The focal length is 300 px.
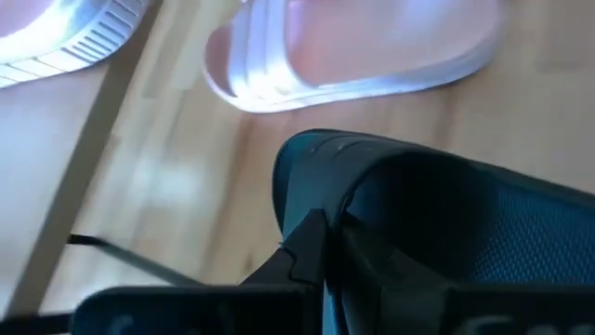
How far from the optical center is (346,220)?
0.093 metres

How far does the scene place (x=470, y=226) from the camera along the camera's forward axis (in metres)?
0.122

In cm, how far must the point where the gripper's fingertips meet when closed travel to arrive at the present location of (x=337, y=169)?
2.0

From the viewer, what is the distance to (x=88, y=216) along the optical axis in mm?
350

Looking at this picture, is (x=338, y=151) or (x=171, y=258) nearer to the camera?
(x=338, y=151)

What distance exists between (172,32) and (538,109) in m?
0.398

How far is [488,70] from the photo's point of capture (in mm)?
213

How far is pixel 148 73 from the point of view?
0.382 meters

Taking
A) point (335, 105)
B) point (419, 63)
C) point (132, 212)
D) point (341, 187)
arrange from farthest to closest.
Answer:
point (132, 212), point (335, 105), point (419, 63), point (341, 187)

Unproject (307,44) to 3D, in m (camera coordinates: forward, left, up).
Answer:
(0.239, -0.006, 0.100)

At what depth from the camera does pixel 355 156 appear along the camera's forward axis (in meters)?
0.109

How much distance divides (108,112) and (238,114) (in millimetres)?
201

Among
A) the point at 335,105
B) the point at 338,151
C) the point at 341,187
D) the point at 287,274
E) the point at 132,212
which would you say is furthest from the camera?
the point at 132,212

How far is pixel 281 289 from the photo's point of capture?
3.5cm

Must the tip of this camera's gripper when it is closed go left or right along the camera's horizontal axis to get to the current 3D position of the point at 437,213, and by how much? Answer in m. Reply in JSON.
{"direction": "right", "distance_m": 0.049}

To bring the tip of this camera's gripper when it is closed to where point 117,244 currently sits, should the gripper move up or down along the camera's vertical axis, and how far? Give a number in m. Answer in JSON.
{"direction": "down", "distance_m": 0.060}

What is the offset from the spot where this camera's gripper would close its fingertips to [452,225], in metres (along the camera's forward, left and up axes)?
(0.016, -0.054, -0.004)

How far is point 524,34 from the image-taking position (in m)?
0.210

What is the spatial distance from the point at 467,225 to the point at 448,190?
0.053 ft

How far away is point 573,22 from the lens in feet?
0.657

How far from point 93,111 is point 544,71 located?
45.6 cm

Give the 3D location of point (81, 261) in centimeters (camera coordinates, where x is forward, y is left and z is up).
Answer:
(33.4, 24.5, -10.3)

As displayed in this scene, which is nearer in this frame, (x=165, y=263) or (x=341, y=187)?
(x=341, y=187)

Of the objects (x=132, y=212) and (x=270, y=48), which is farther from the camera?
(x=132, y=212)

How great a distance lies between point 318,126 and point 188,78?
183 mm

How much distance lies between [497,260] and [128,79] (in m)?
0.434

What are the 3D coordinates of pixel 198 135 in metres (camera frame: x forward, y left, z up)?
(0.314, 0.106, 0.036)
